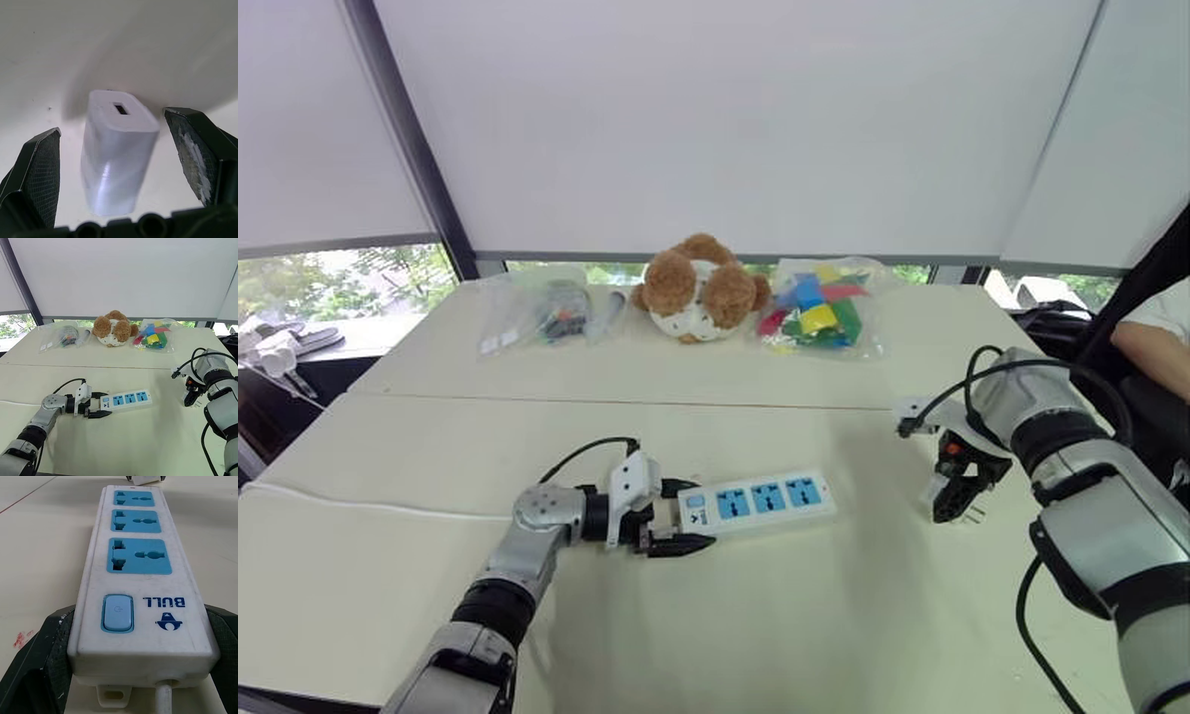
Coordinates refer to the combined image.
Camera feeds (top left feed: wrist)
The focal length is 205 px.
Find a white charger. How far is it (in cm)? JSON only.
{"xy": [116, 155], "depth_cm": 7.8}
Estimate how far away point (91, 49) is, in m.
0.096
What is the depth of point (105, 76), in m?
0.101
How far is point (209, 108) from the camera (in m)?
0.099
